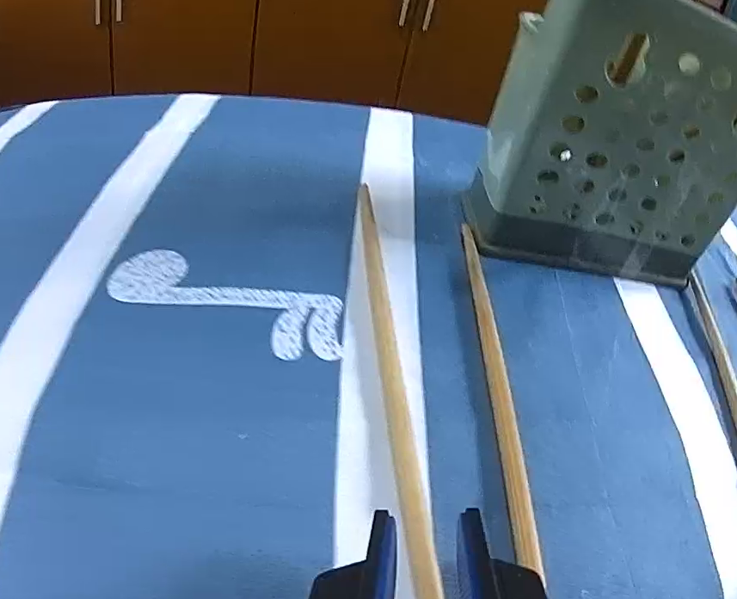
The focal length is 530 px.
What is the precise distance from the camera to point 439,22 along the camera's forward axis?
3.926 ft

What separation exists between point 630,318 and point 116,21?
4.554 feet

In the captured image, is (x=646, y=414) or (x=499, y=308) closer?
(x=646, y=414)

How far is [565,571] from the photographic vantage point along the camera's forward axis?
13.5 cm

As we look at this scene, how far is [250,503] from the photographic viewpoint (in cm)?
14.1

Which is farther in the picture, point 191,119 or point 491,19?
point 491,19

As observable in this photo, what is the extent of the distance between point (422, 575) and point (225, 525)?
0.057 m

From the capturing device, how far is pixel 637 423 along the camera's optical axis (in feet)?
0.598

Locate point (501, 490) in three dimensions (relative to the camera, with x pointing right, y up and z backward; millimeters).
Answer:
(42, -59, -154)

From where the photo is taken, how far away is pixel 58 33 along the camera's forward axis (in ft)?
3.606

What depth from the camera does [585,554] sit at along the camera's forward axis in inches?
5.49

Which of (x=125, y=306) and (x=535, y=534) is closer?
(x=535, y=534)

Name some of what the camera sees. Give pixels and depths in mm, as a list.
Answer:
- tablecloth [128,440]: 150 mm
- holder [635,138]: 200 mm

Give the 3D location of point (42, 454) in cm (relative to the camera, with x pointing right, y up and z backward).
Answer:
(-10.6, -4.3, -14.1)

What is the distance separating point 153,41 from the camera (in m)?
1.170

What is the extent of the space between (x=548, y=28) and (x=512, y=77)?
0.040m

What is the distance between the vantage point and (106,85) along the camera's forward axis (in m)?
1.229

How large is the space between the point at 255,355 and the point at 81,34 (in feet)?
4.567
